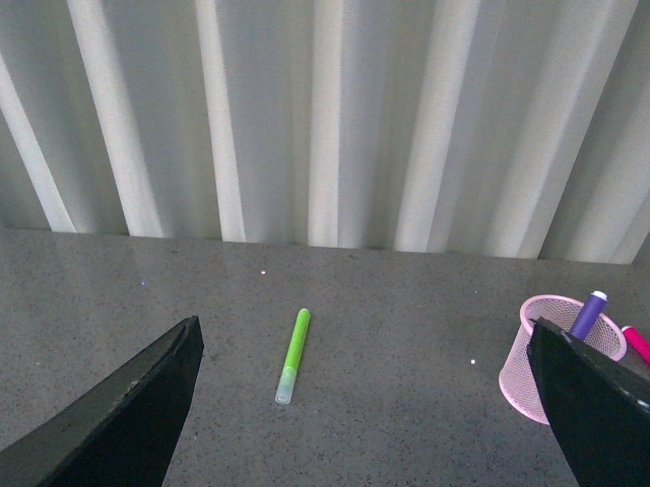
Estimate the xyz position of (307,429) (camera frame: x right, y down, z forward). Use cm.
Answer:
(-1.7, 17.2, 38.5)

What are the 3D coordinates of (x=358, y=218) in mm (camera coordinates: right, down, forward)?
(53, -49, 652)

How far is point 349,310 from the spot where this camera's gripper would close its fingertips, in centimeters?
44.0

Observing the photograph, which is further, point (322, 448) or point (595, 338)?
point (595, 338)

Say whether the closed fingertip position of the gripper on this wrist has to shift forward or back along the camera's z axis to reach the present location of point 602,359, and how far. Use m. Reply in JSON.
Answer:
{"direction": "back", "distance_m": 0.020}

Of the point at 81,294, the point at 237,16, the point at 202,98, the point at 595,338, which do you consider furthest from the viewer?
the point at 202,98

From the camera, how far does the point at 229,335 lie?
0.488 meters

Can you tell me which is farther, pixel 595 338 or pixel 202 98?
pixel 202 98

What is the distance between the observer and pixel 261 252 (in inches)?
25.69

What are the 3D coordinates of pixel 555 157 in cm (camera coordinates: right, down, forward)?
(32.6, -13.0, 56.8)

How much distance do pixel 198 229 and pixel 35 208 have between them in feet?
0.901

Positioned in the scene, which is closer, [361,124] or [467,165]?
[361,124]

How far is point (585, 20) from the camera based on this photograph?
1.567 feet

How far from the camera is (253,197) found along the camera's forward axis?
2.077ft

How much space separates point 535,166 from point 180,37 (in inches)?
20.88

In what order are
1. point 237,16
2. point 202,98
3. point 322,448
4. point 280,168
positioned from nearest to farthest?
point 322,448 → point 237,16 → point 202,98 → point 280,168

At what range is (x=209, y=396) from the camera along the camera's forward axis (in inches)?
16.23

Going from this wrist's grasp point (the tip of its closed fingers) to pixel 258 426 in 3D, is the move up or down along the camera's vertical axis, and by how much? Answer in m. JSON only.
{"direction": "down", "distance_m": 0.148}

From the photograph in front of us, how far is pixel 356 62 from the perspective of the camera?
0.516m

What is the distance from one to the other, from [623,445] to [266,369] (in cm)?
40.3

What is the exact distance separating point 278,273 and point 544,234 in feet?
1.434

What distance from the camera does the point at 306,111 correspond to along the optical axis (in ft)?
1.896

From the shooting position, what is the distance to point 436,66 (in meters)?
0.516

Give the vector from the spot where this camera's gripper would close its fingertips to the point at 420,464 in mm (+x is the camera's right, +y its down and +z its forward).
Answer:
(77, 171, 259)

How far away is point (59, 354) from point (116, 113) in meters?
0.325

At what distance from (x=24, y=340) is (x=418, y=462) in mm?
457

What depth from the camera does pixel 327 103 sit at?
548mm
